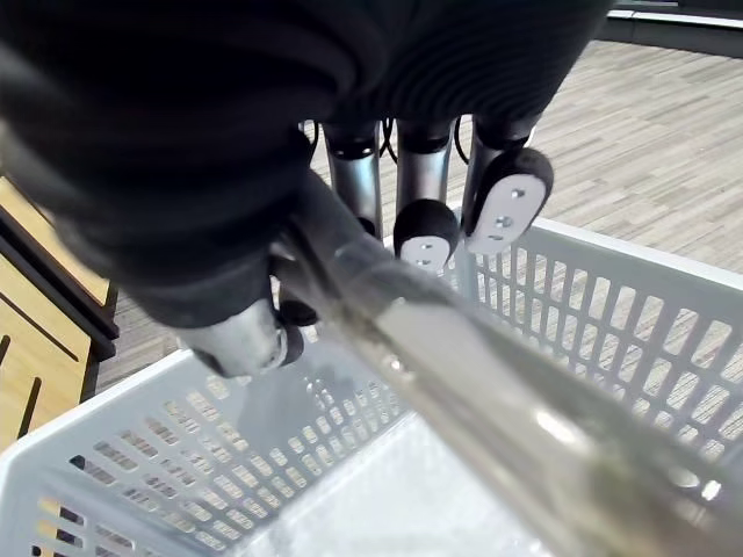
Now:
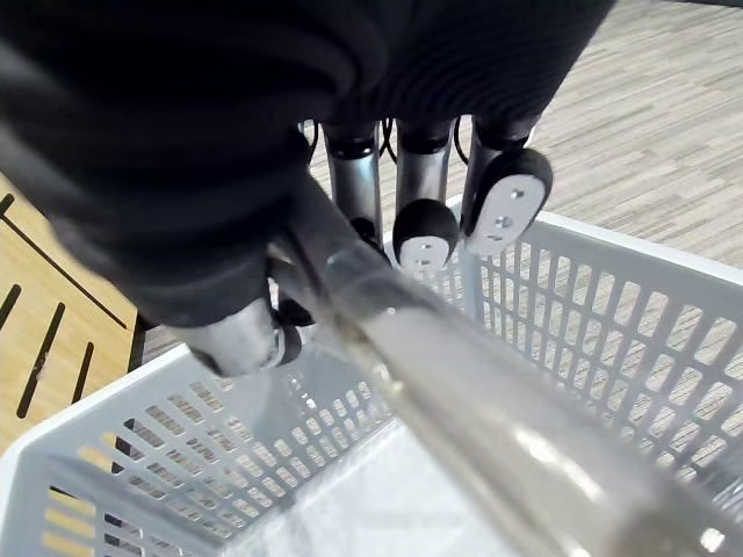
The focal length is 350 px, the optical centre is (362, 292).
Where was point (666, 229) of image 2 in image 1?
hidden
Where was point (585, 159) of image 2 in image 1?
hidden
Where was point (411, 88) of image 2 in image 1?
on the gripper
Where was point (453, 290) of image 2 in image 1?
hidden
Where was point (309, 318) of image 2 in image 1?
on the gripper
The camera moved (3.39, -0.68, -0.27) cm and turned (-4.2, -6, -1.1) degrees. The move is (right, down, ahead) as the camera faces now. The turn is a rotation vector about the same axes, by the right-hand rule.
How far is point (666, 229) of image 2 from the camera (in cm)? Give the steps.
Same point in image 1: hidden, so can't triangulate
Estimated depth ≈ 79.7 cm
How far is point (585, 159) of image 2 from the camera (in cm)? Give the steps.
Same point in image 1: hidden, so can't triangulate
Estimated depth ≈ 95.7 cm
